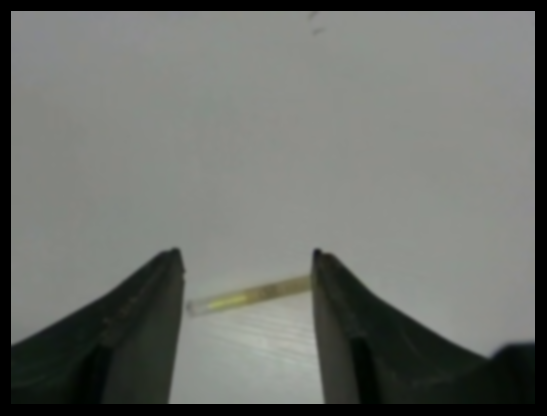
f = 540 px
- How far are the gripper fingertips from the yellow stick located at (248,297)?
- approximately 24.0 centimeters
